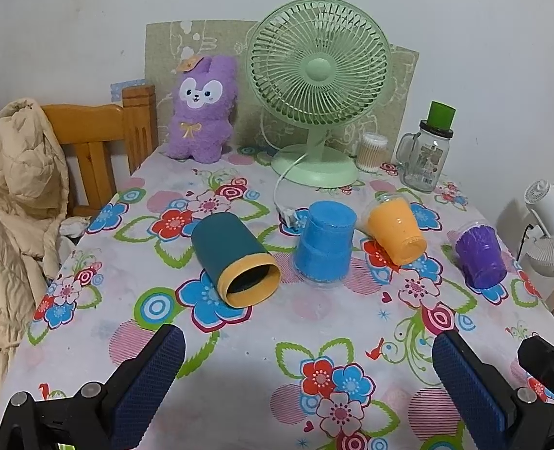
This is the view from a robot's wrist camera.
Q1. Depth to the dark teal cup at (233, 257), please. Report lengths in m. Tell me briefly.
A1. Estimated at 0.285 m.

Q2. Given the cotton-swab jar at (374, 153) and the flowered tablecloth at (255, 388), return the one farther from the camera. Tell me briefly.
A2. The cotton-swab jar.

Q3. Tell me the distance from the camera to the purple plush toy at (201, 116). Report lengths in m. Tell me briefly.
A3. 0.537 m.

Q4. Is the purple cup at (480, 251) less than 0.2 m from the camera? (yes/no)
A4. no

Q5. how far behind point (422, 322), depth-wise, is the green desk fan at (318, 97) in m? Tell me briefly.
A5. I'd say 0.114 m.

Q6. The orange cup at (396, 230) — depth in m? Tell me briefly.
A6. Maybe 0.361 m.

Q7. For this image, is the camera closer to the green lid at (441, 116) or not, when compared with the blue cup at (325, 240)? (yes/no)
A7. no

